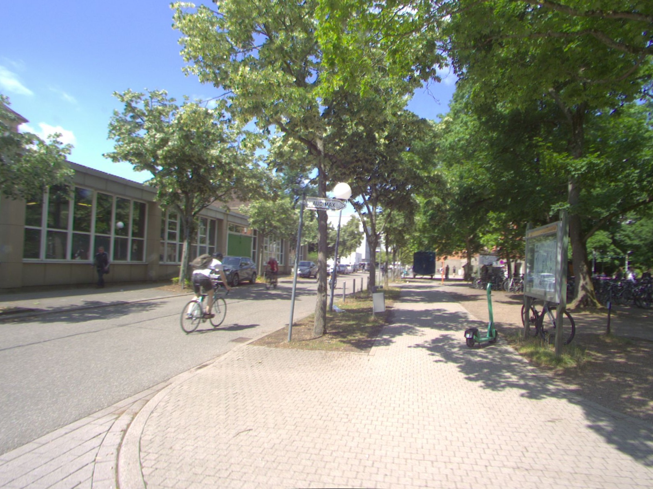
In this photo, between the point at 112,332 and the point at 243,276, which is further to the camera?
the point at 243,276

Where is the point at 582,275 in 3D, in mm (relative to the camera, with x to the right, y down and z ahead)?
(8774, 1031, 13497)

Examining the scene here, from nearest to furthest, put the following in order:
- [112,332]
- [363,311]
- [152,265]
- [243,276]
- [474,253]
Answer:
[112,332], [363,311], [152,265], [243,276], [474,253]

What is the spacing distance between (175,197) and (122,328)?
8.20m

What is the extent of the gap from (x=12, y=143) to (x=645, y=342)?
14770mm

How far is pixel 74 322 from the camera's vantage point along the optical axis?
9278mm

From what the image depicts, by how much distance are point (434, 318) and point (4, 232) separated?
14.4 meters

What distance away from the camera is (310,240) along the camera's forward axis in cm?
4292

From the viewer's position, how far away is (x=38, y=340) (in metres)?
7.19

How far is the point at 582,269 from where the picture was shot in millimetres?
13490

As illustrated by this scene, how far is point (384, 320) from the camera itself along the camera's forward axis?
10482mm

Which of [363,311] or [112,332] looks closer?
[112,332]

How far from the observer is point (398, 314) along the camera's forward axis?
481 inches

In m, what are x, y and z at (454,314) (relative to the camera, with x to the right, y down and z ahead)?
(4.03, 2.13, 12.50)

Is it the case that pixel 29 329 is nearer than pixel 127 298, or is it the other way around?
pixel 29 329

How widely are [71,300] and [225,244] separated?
16.2m

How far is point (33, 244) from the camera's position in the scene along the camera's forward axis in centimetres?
1658

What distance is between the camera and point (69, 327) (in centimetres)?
861

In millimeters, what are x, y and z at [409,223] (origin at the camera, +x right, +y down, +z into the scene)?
(3995, -975, 19076)

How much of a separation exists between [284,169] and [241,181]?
2.17 m

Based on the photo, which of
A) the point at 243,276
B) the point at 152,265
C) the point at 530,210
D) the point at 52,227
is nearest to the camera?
the point at 530,210

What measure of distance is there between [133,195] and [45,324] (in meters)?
11.7

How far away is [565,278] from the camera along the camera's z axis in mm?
5938
